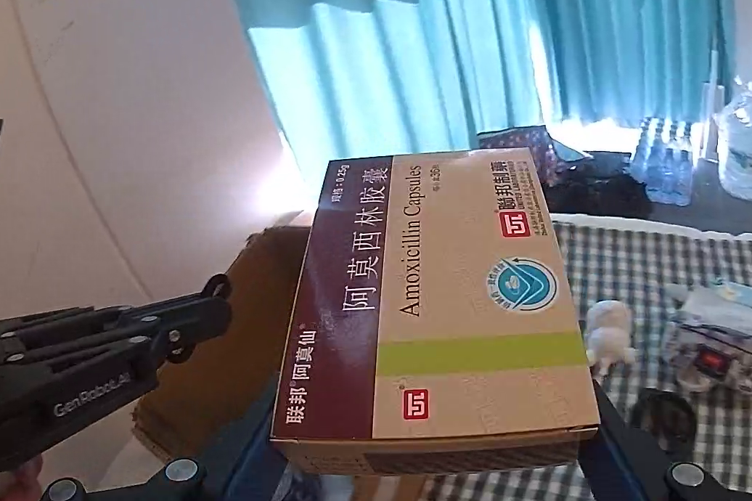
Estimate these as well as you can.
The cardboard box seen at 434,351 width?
0.072 m
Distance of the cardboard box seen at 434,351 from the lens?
0.104 m
